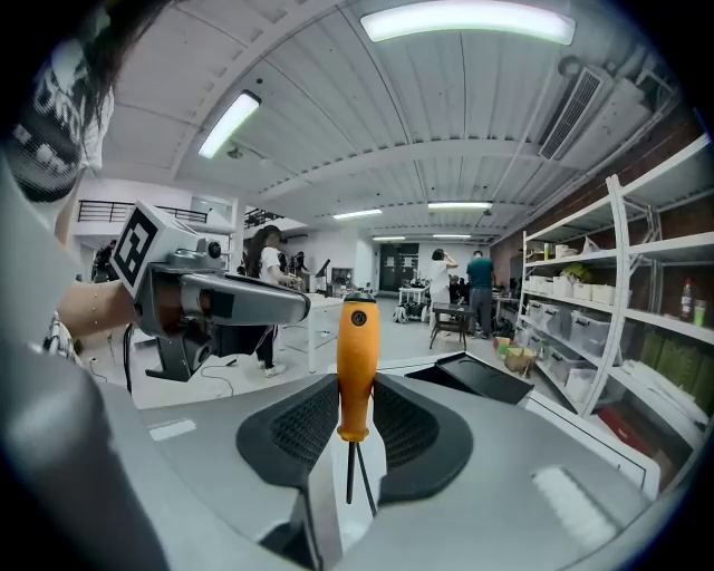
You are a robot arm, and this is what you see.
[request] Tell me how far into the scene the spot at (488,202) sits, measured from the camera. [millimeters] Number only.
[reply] 2367
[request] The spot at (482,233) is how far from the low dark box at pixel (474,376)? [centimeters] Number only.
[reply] 604.4
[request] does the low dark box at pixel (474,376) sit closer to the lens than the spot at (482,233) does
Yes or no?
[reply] yes
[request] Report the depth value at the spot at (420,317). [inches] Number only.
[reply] 158.7
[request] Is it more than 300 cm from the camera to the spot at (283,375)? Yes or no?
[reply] no
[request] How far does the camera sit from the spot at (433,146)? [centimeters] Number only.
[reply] 170.4
